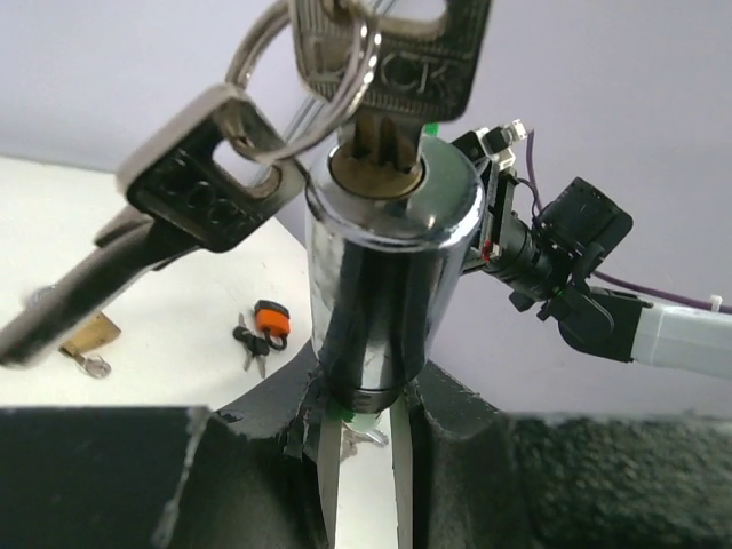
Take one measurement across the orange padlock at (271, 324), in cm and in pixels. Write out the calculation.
Actual span ≈ 4.1 cm
Opposite edges: (256, 324), (288, 324)
Span in pixels = 288 − 256 = 32 px
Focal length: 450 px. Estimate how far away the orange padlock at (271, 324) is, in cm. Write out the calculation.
Depth = focal length × actual span ÷ span in pixels = 450 × 4.1 ÷ 32 = 57.7 cm
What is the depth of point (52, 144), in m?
0.569
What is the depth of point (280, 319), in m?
0.579
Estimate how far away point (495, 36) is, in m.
0.737
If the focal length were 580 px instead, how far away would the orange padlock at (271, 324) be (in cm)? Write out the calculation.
Depth = focal length × actual span ÷ span in pixels = 580 × 4.1 ÷ 32 = 74.3 cm
